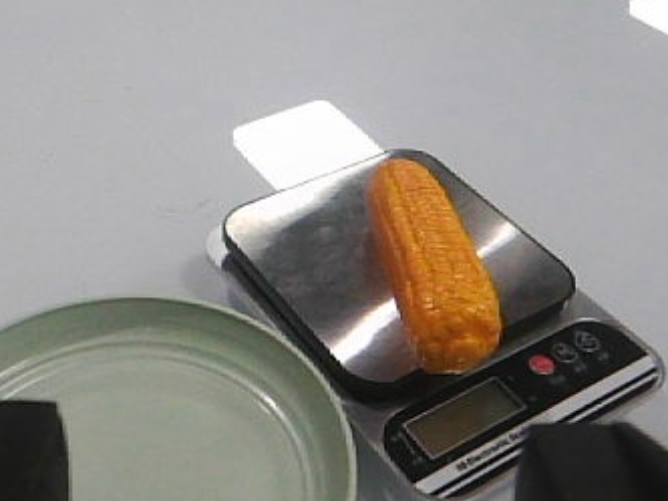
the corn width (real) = 0.040 meters
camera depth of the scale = 0.482 meters
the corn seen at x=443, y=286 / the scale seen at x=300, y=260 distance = 0.090 meters
